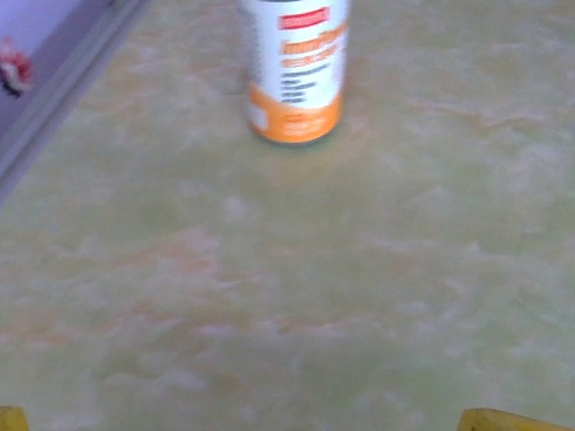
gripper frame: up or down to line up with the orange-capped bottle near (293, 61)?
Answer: up
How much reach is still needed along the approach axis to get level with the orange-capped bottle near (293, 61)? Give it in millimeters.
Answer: 164 millimeters
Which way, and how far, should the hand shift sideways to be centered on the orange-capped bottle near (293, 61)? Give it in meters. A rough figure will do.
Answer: right by 0.02 meters
